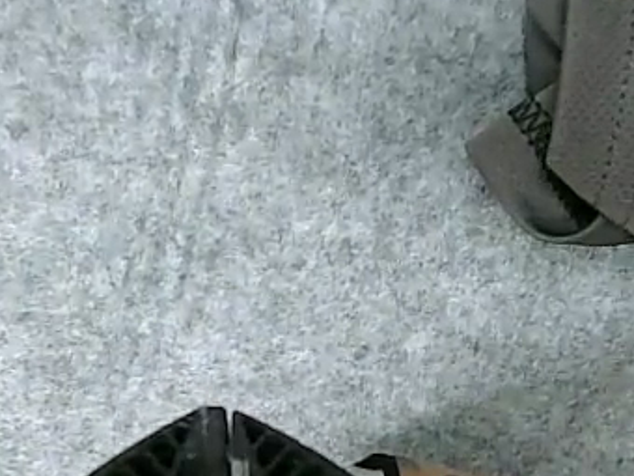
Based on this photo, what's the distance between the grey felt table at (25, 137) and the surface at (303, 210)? 63 millimeters.
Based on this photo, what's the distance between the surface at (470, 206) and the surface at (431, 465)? 71 millimeters.
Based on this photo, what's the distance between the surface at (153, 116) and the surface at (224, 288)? 44 millimeters.
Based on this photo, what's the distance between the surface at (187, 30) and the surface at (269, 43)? 17 millimeters.
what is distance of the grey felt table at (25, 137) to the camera 184 millimeters.
